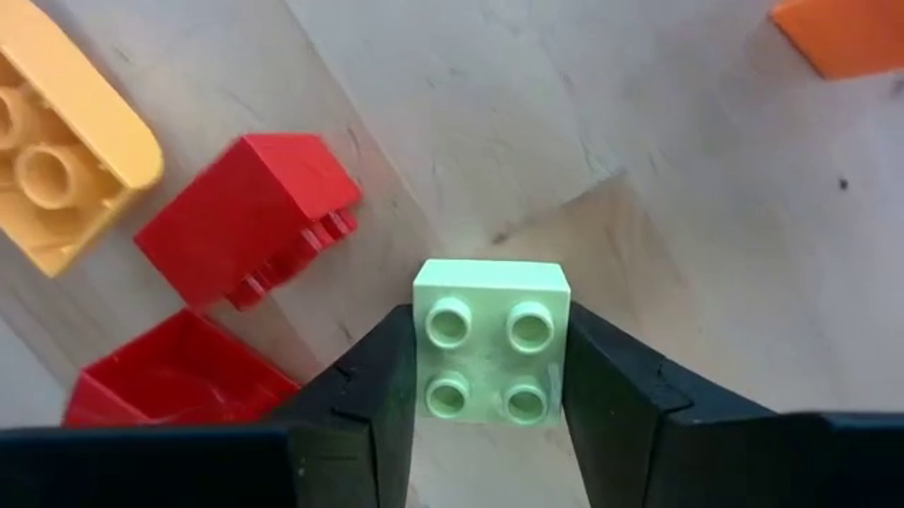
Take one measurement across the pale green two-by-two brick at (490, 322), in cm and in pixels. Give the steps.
Physical span ≈ 3.5 cm
Edge pixels: (487, 422), (492, 260)
Span in pixels = √((492 − 487)² + (422 − 260)²) = 162 px
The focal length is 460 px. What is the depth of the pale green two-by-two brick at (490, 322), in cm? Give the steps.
Depth = focal length × physical span / span in pixels = 460 × 3.5 / 162 = 9.9 cm
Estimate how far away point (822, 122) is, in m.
0.094
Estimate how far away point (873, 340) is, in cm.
10.3
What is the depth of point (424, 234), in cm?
11.1
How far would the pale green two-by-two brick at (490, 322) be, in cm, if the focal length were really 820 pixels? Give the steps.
Depth = focal length × physical span / span in pixels = 820 × 3.5 / 162 = 17.7 cm
